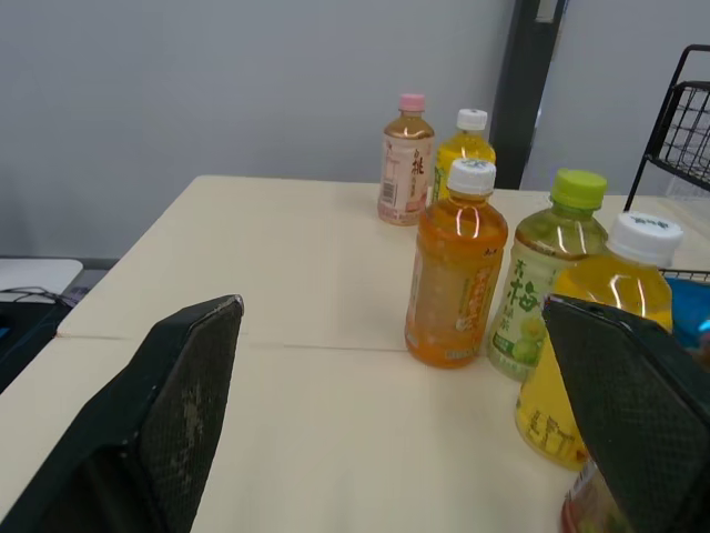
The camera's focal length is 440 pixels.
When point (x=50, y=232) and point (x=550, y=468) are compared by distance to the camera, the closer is point (x=550, y=468).
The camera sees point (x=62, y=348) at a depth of 342 mm.
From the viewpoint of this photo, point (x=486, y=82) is 745 mm away.
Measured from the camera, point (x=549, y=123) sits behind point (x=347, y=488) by 526 mm.
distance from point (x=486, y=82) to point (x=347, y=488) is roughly 701 mm
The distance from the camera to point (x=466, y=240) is 279 mm.
